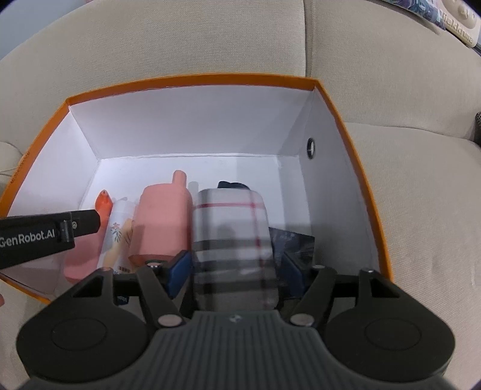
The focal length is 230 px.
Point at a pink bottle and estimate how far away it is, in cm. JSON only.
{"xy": [162, 217], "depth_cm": 17.7}
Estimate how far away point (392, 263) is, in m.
0.205
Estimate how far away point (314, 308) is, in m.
0.063
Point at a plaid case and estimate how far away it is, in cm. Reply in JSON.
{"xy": [234, 277], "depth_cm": 12.3}
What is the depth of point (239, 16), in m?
0.268
